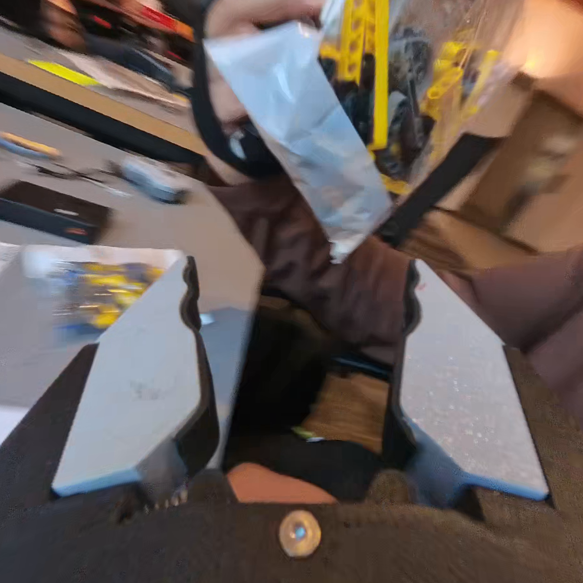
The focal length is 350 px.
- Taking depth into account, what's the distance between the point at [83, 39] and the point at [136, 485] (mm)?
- roughly 1243mm
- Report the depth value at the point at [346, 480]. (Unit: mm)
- roughly 354mm
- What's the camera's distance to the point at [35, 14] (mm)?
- roughly 836mm
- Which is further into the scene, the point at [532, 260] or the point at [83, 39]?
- the point at [83, 39]
